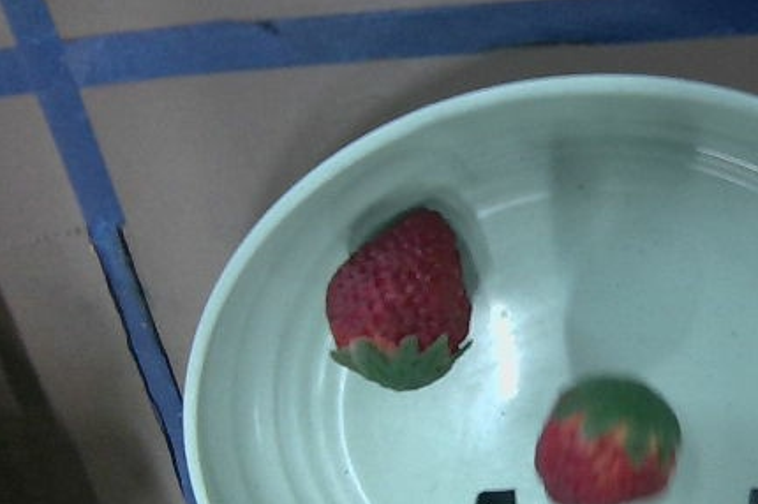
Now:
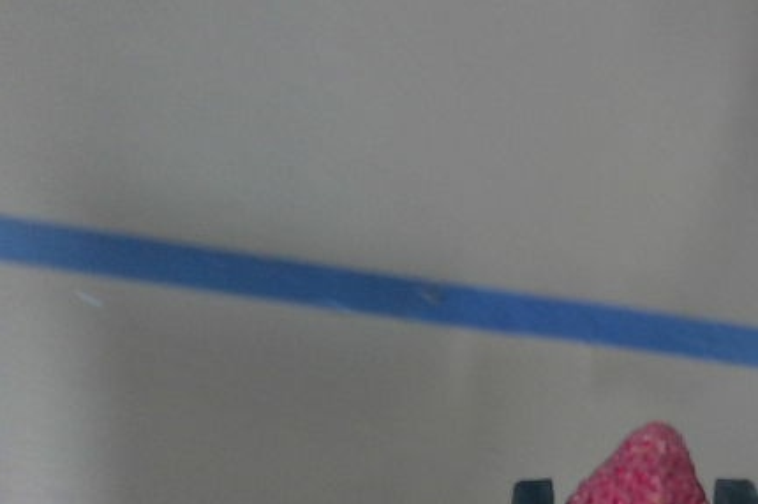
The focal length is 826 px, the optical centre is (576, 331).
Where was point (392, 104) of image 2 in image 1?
out of view
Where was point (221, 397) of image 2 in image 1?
out of view
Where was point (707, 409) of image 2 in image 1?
out of view
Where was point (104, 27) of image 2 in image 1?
out of view
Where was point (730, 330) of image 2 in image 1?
out of view
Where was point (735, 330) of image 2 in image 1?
out of view
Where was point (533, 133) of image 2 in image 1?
out of view
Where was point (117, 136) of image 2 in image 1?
out of view
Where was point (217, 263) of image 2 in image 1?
out of view
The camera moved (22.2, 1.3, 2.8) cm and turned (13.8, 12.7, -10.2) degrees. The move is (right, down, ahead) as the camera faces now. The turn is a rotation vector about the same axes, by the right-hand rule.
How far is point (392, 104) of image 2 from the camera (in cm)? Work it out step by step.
Match in image 1: out of view, so can't triangulate
Estimated depth ≈ 17.1 cm
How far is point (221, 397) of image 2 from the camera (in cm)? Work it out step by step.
Match in image 1: out of view, so can't triangulate
Estimated depth ≈ 18.6 cm
